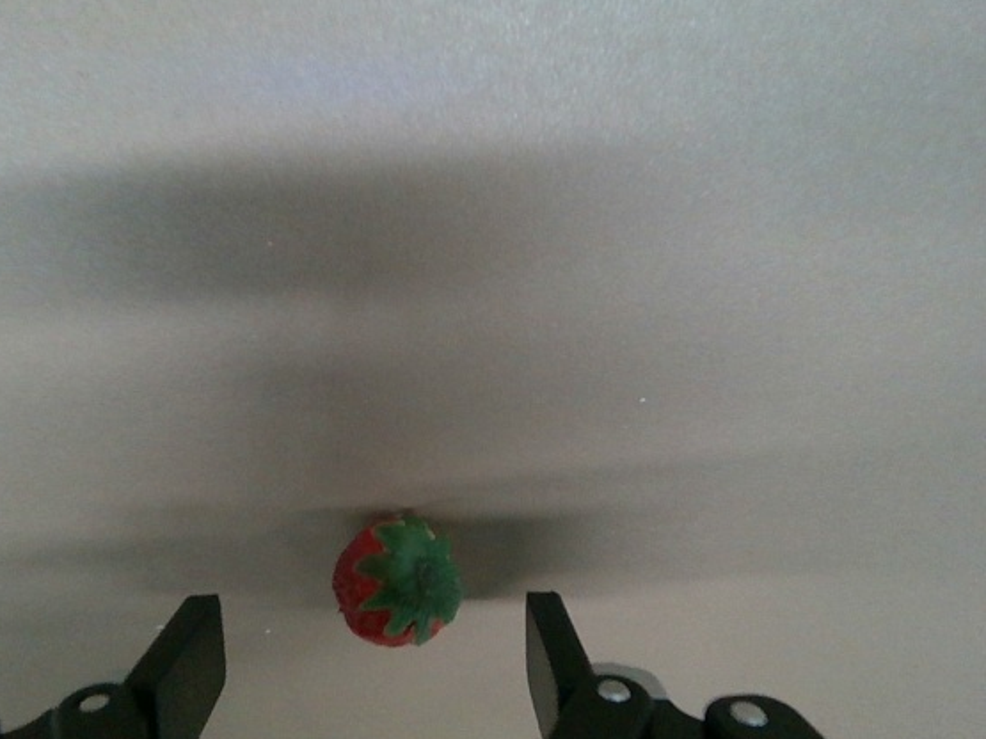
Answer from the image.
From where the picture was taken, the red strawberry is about 6 inches away.
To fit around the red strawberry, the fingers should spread 1 inch.
